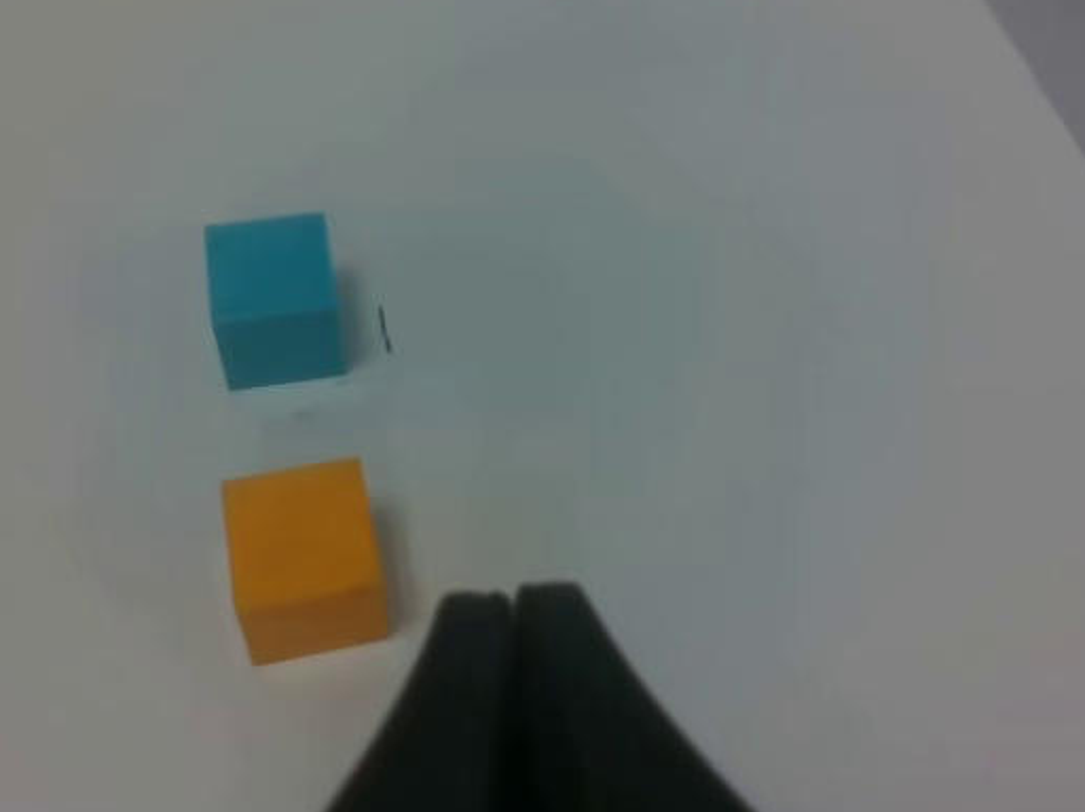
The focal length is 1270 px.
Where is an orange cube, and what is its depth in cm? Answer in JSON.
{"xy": [307, 571], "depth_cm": 34.7}
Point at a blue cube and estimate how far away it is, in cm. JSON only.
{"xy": [269, 265], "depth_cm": 41.1}
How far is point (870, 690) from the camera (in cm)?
36.8
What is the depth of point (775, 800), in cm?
34.9
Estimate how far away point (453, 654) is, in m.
0.101
